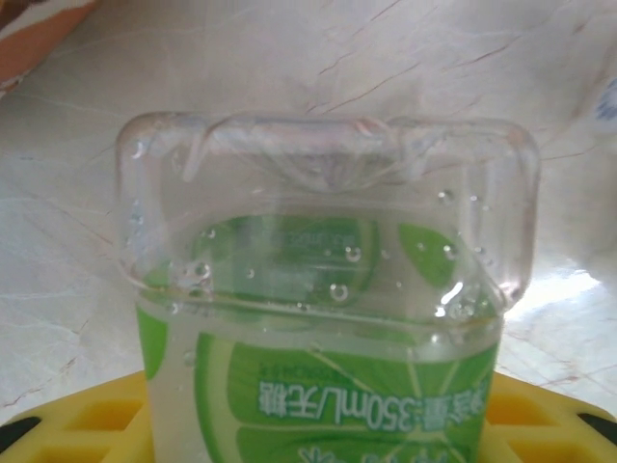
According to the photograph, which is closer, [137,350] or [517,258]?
[517,258]

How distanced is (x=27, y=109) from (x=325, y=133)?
9.5 centimetres

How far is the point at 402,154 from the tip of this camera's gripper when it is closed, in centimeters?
5.9

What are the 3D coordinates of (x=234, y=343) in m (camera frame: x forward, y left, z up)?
(0.055, 0.010, -0.016)

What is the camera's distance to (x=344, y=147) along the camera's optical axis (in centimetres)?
9.6

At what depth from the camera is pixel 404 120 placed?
0.313 feet

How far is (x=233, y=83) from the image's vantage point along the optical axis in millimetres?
103

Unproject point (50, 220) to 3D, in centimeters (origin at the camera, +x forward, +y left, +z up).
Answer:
(12.5, 8.4, 0.4)

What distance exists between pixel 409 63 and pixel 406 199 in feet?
0.110

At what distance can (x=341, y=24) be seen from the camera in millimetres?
94

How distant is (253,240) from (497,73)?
72 millimetres

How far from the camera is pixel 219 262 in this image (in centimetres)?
6.3

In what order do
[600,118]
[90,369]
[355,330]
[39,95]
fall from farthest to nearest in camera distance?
[90,369] → [39,95] → [600,118] → [355,330]

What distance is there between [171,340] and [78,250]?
0.292ft

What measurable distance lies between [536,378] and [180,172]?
114 millimetres

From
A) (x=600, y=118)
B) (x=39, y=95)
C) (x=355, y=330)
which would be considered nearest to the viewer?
(x=355, y=330)

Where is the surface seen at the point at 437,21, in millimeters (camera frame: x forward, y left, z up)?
(89, -32, 50)

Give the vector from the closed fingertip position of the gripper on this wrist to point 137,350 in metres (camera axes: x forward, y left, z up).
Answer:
(0.038, 0.058, -0.006)

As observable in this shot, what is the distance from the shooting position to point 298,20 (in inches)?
3.77

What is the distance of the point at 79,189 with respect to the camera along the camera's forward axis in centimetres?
12.0

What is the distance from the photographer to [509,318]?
0.101 meters

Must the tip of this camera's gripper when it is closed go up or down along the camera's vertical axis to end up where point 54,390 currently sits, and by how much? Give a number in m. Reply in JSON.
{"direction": "down", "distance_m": 0.025}

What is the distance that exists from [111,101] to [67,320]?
79 mm

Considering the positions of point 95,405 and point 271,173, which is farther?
point 271,173

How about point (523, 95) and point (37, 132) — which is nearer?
point (523, 95)

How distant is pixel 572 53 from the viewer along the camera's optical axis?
0.085m

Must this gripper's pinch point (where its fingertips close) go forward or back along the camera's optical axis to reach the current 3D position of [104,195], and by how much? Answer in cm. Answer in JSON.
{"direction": "forward", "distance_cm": 2.6}
